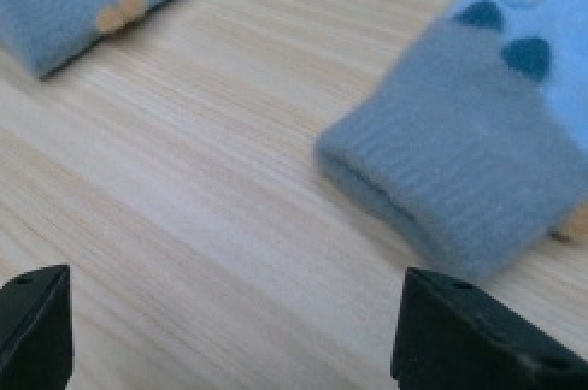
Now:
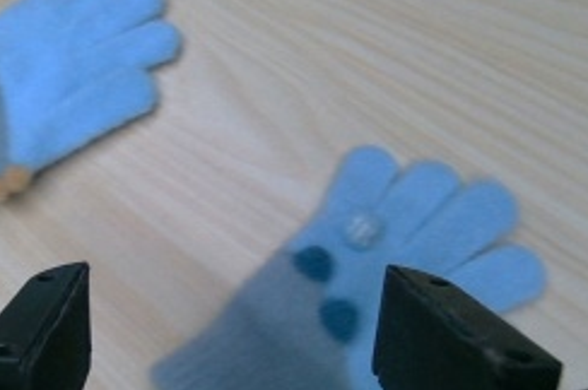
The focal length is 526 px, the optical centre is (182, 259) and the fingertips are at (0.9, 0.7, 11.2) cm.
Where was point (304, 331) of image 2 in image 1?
[487, 78]
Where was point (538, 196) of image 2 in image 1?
out of view
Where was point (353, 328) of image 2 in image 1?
[544, 68]
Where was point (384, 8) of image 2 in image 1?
out of view
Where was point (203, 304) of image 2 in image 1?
[352, 96]
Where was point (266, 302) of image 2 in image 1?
[436, 59]
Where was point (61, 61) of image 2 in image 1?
out of view
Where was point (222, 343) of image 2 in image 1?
[399, 96]
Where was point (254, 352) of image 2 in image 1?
[436, 101]
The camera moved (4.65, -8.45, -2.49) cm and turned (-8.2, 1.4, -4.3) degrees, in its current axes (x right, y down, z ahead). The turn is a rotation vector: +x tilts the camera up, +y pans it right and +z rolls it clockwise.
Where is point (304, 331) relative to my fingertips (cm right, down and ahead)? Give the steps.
In image 1: (487, 78)
Lens distortion: small
With the camera's turn undone = (487, 78) rotated by (8.2, -1.4, 4.3) degrees = (503, 17)
Disparity in y = 17 - 331 = -314 px
Pixels from centre = 17 - 259 = -242 px
Depth = (focal length × move down - pixels from centre × move ahead) / disparity = (526 × (-8.45) - (-242) × (-2.49)) / (-314) = (-4444.7 - 602.58) / (-314) = -5047.28 / (-314) = 16.1 cm
Right of the camera = (x - centre x) × depth / focal length = (304 - 182) × 16.1 / 526 = 3.7 cm
Down from the camera = (y - centre y) × depth / focal length = (331 - 259) × 16.1 / 526 = 2.2 cm
From the fingertips = (right, down, depth) - fingertips = (3.7, 2.2, 16.1) - (0.9, 0.7, 11.2) = (2.8, 1.5, 4.9) cm
If I closed now, would that point be between the fingertips? no
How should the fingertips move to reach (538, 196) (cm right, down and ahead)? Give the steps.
In image 1: out of view, so can't triangulate
Depth by eye ≈ 17.7 cm
Right of the camera = (x - centre x) × depth / focal length = (538 - 182) × 17.7 / 526 = 12.0 cm
Down from the camera = (y - centre y) × depth / focal length = (196 - 259) × 17.7 / 526 = -2.1 cm
From the fingertips = (right, down, depth) - fingertips = (12.0, -2.1, 17.7) - (0.9, 0.7, 11.2) = (11.1, -2.8, 6.5) cm
If I closed now, would that point be between the fingertips? no
